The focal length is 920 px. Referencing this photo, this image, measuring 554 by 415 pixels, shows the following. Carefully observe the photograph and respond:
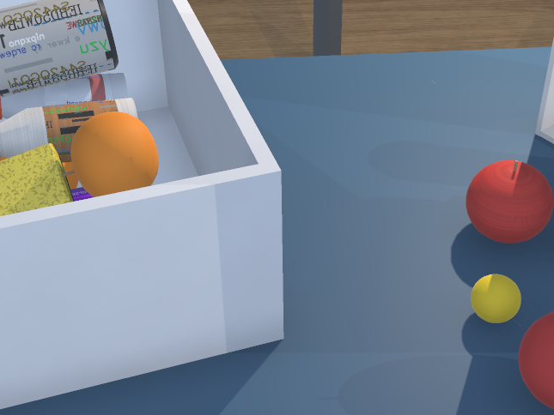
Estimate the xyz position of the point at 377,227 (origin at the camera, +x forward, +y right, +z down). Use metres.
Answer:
(0.853, 0.093, 0.019)

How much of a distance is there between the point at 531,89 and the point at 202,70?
1.422 feet

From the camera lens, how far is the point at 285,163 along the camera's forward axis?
93.4 cm

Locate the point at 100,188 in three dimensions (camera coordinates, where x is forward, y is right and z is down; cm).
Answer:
(69.9, -13.4, -1.5)

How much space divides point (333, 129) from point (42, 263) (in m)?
0.436

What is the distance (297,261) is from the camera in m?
0.819

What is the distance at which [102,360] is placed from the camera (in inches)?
27.46

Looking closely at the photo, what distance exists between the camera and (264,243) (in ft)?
2.222

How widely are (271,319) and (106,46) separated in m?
0.277

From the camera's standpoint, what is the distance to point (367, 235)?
0.845 meters

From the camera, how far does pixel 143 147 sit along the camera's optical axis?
701 millimetres

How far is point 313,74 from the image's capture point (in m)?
1.069

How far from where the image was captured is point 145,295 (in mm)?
671

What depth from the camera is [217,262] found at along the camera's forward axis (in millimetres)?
674

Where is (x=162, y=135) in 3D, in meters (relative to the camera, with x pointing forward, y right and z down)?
(0.970, -0.120, -0.076)

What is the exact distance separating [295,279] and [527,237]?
20.7 centimetres
